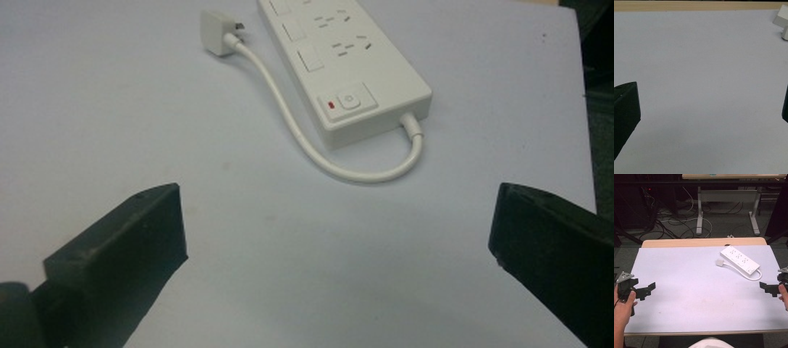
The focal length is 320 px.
500 millimeters: is the power strip at (339, 57) farther than that from the camera? Answer: no
What distance is the spot at pixel (237, 34) from the camera at, in mm? Reply in plain English. Answer: 331 millimeters.
Given the spot at pixel (410, 291) and the spot at pixel (562, 68), return the one closer to the camera. Reply in plain English. Answer: The spot at pixel (410, 291) sits closer.
If you measured from the camera, would the spot at pixel (277, 143) or the spot at pixel (226, 275) be closer? Reply in plain English. Answer: The spot at pixel (226, 275), I think.
Please determine whether the spot at pixel (86, 25) is closer to the camera than the spot at pixel (306, 64). Answer: no
How far are the power strip at (339, 57) and the spot at pixel (306, 64) from each other, in mm? Reply in plain English. Answer: approx 28 millimeters
If you stretched a string from the spot at pixel (562, 68) straight to the spot at pixel (86, 25), how long would it be, in mm? Reply in plain English. Answer: About 502 millimeters apart.
